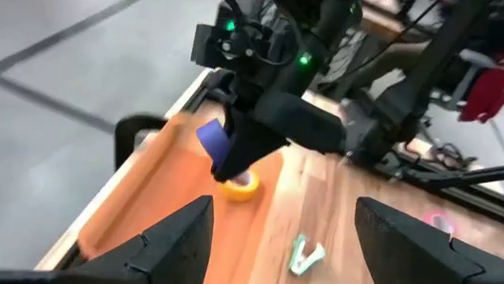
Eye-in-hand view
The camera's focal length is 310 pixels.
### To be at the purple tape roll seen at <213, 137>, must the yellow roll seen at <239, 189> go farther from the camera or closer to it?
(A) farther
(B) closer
B

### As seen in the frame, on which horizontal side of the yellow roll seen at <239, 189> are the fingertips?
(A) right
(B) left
A

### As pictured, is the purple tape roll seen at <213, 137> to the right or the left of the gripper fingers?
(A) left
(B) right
A

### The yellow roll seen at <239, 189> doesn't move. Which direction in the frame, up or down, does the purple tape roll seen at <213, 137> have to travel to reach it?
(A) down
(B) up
A

